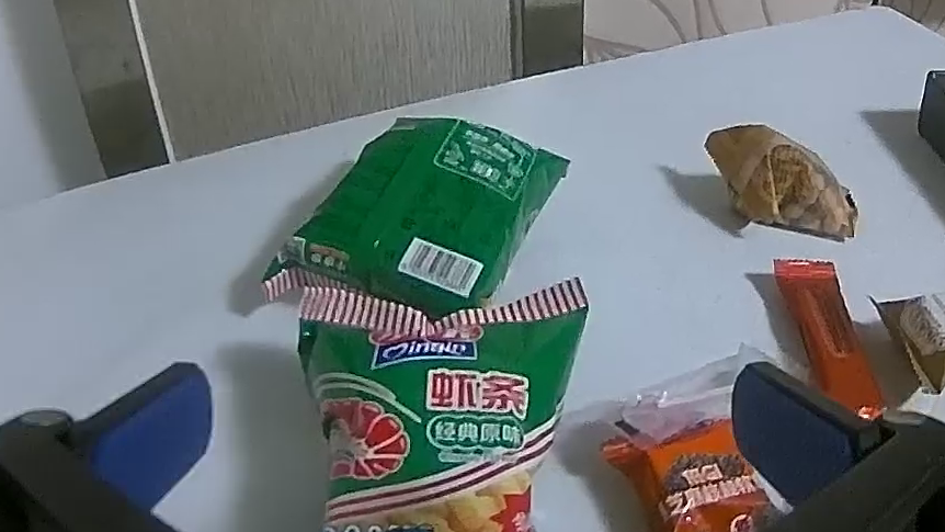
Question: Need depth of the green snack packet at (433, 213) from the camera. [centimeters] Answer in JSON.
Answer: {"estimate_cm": 34.7}

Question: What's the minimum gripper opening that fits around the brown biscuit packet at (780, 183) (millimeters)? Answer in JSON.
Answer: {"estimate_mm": 43}

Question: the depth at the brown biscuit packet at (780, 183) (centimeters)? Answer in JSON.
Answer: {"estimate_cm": 39.4}

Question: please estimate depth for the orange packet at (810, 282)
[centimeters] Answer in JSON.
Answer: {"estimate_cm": 35.4}

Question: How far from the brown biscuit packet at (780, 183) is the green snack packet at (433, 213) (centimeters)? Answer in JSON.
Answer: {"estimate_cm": 17.9}

